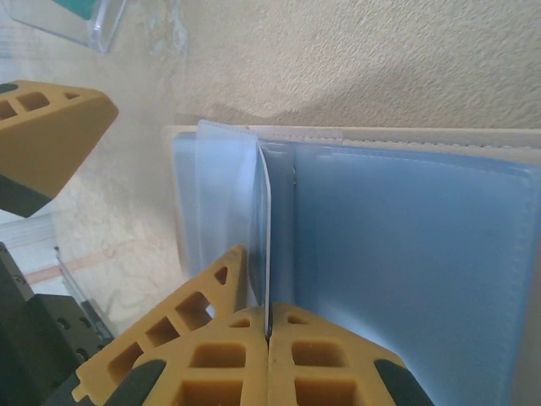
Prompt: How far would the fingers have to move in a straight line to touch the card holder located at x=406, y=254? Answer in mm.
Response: 41 millimeters

